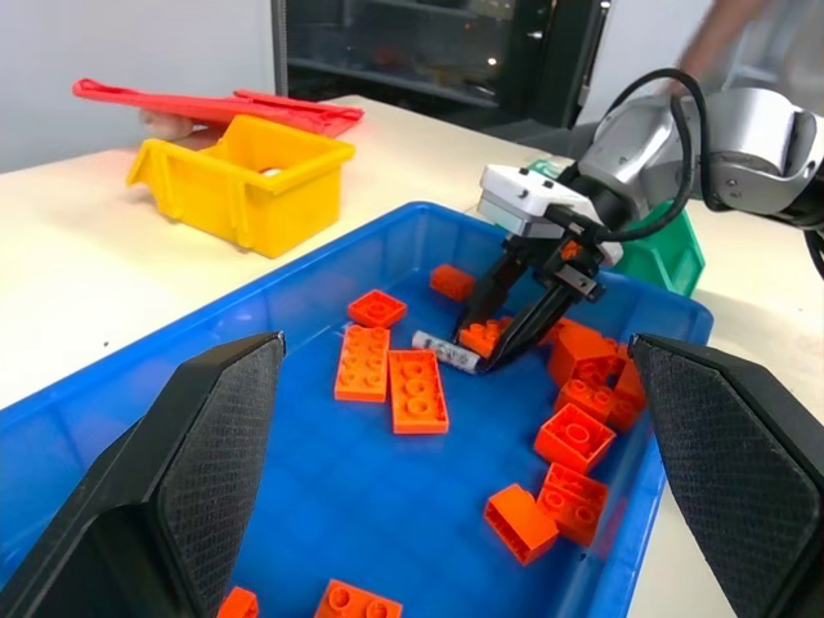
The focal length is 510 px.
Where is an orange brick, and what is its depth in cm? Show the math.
Location: (365, 354)
Endpoints: (340, 362), (387, 365)
Span in pixels = √((387 − 340)² + (365 − 362)²) = 47 px
Actual span ≈ 2.9 cm
Depth = focal length × actual span / span in pixels = 510 × 2.9 / 47 = 31.5 cm
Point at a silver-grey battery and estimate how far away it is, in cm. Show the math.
Location: (453, 354)
Endpoints: (414, 338), (476, 365)
Span in pixels = √((476 − 414)² + (365 − 338)²) = 68 px
Actual span ≈ 4.6 cm
Depth = focal length × actual span / span in pixels = 510 × 4.6 / 68 = 34.5 cm
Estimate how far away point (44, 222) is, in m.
0.451
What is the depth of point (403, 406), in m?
0.295
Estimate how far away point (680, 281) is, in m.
0.405
